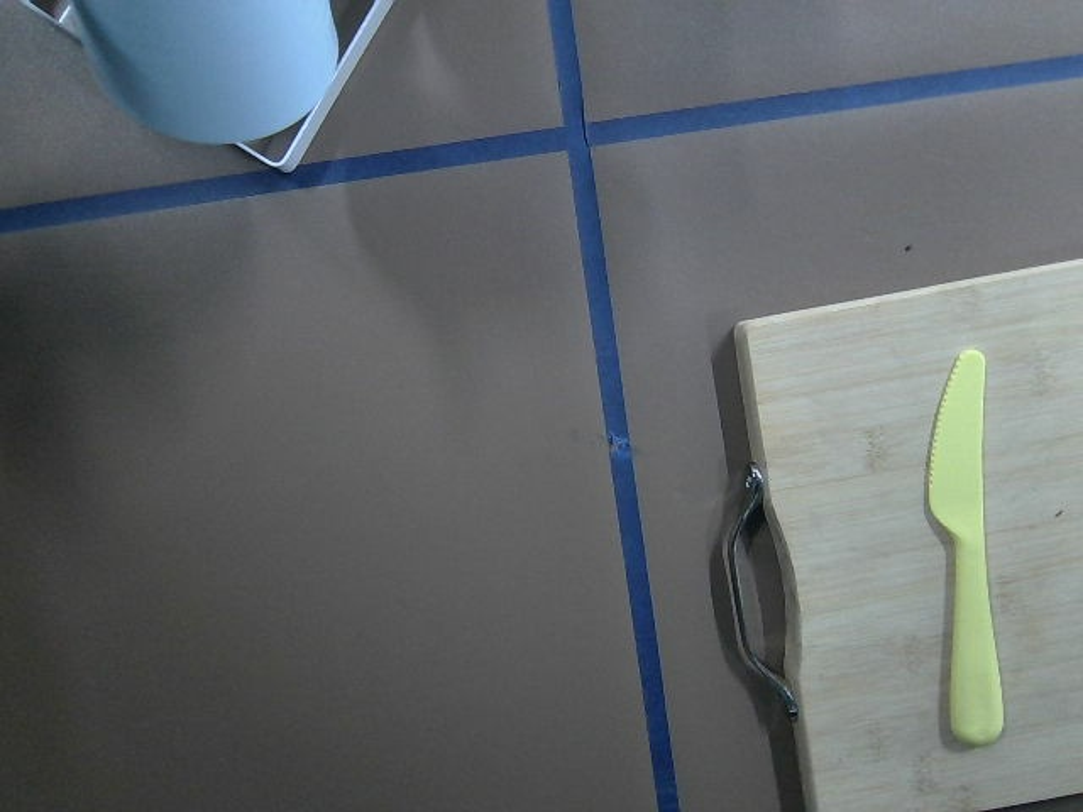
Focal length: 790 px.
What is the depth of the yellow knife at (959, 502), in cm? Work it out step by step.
Physical size ≈ 16.8 cm
Endpoints: (952, 366), (973, 745)
Size in the image = √((973 - 952)² + (745 - 366)²) = 380 px
Distance = focal length × physical size / size in the image = 790 × 16.8 / 380 = 34.9 cm
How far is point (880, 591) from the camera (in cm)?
34.2
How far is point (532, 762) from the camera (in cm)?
36.0
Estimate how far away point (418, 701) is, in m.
0.35
